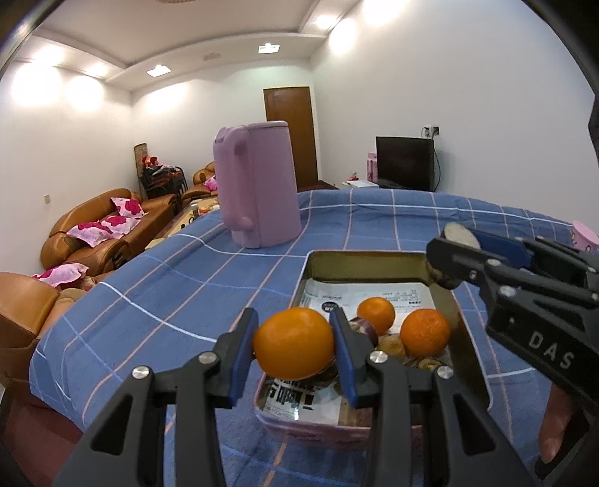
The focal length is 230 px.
**Camera distance of the spot at pixel [425, 126] (centimeters)? No need to be exact. Digits only.**
137

**What is the distance between the tall pink kettle at [258, 191] and the pink-rimmed tin tray at [365, 259], measured point to point (centimeters)? No need to be exact. Digits only.**
20

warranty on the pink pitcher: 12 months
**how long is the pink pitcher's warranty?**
12 months

**Is the blue checked tablecloth at [179, 292] nearer to the camera than the tall pink kettle at [258, 191], or the other way round?**
blue checked tablecloth

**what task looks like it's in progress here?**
The gripper seems to be moving an orange fruit into or out of the tray.

**Find the distance between the pink-rimmed tin tray at [365, 259] and the camera. Report lengths in centimeters. No need to be exact. Digits only.**
26

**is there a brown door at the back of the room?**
Yes, there's a brown door in the back wall.

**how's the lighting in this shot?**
The room is well lit, with bright glare spots on the walls from the ceiling lights.

